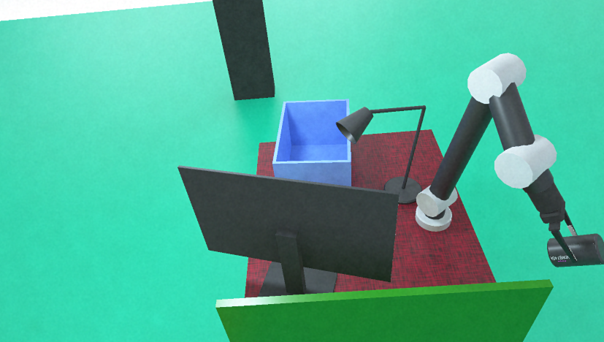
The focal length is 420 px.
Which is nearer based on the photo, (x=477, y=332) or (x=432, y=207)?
(x=477, y=332)

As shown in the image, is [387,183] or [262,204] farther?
[387,183]

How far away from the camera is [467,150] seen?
1.142m

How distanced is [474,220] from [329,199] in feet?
5.616

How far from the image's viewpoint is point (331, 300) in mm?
970

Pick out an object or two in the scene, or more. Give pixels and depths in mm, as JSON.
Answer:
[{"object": "can", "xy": [580, 249], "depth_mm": 1007}, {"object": "monitor", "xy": [296, 227], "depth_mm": 1083}]

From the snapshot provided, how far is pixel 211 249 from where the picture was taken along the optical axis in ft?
4.141

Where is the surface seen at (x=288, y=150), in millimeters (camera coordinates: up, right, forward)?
(82, -56, 1701)

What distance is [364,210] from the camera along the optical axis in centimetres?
97.3

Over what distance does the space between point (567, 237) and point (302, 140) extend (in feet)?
3.398

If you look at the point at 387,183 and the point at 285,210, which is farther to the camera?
the point at 387,183

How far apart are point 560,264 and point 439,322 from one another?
0.337m

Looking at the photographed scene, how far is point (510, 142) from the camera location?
3.078 ft

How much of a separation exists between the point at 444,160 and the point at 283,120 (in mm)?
624

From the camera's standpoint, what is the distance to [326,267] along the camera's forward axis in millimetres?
1167

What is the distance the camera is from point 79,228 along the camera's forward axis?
2619mm

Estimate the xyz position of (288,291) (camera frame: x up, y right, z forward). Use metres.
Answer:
(-0.360, -0.039, 1.253)

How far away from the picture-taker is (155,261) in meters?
2.372
